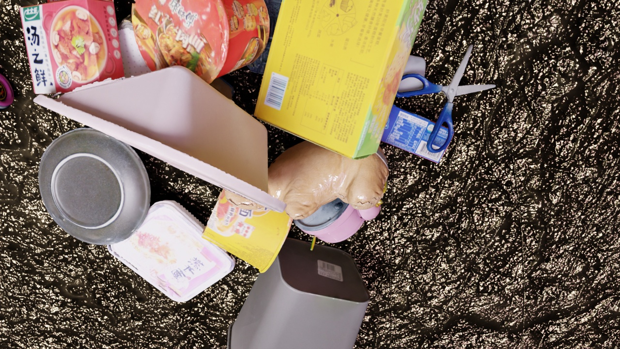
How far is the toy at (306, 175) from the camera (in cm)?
62.6
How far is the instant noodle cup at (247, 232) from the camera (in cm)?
68.4
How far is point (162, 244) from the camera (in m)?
0.70
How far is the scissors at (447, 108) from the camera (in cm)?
63.5
